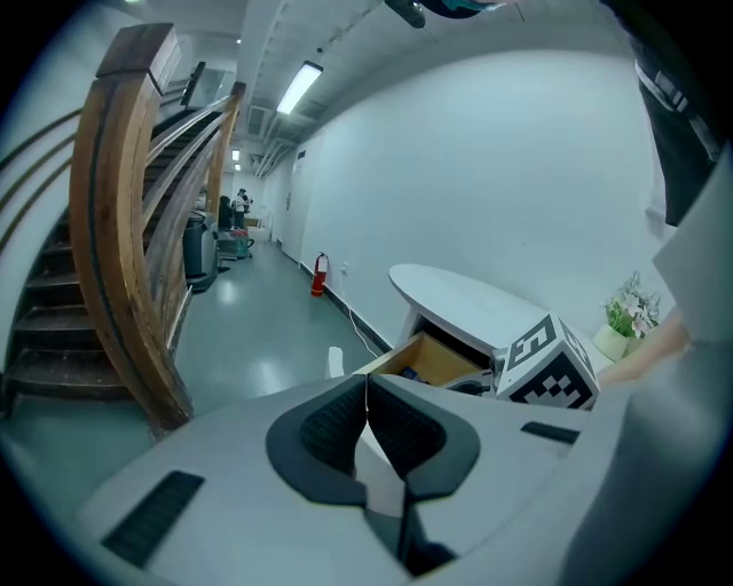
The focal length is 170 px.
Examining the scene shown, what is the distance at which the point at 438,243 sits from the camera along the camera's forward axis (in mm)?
920

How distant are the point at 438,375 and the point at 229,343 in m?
1.270

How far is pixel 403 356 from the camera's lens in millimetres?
389

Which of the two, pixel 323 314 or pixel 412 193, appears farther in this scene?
pixel 323 314

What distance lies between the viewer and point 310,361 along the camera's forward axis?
1077mm

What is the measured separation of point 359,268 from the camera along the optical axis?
4.967 ft

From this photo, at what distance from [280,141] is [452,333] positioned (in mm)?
4750

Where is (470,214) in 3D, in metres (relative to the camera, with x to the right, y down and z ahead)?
(0.531, -0.372, 0.760)

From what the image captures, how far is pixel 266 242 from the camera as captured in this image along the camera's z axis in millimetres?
4078

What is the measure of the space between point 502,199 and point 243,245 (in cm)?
320.0

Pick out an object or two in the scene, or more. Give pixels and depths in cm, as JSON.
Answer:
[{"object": "red fire extinguisher", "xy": [320, 275], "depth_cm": 184.1}, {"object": "drawer", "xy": [430, 356], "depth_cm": 42.9}]

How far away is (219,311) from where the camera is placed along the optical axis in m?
1.245

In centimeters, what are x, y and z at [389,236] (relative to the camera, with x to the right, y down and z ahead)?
(18.2, -37.3, 120.9)

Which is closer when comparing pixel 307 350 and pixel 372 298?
pixel 307 350

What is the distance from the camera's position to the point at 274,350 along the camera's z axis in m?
1.071

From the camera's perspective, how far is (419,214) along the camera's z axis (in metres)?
0.999

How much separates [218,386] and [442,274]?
1215mm

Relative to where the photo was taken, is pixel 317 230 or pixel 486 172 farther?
pixel 317 230
